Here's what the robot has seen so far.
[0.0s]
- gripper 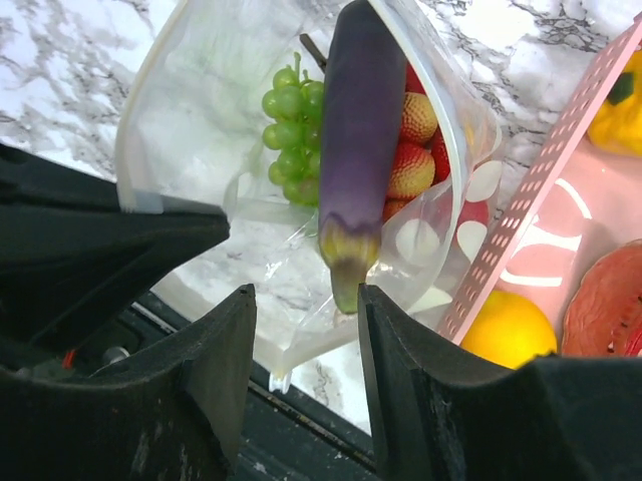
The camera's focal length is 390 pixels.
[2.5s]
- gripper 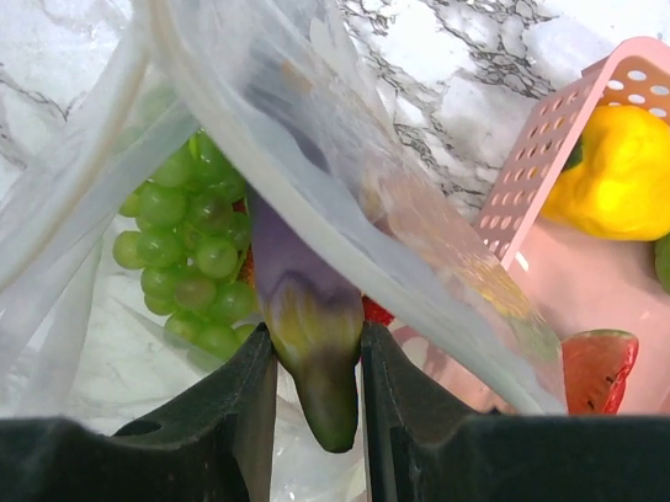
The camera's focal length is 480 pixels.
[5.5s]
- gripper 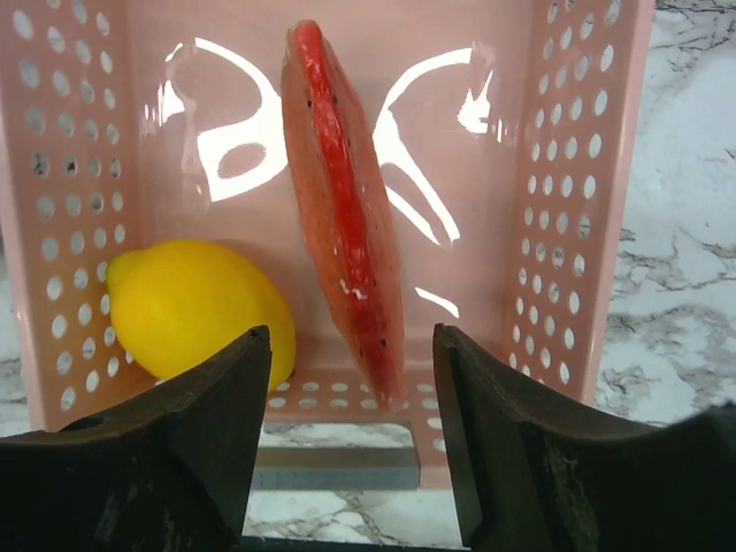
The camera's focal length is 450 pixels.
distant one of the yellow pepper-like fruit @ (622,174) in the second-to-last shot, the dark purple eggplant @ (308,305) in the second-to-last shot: The yellow pepper-like fruit.
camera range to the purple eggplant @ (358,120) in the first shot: 0.210 m.
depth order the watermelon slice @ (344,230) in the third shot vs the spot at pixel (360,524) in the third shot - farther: The spot at pixel (360,524) in the third shot.
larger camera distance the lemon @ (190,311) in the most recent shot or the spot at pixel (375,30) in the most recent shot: The spot at pixel (375,30) in the most recent shot.
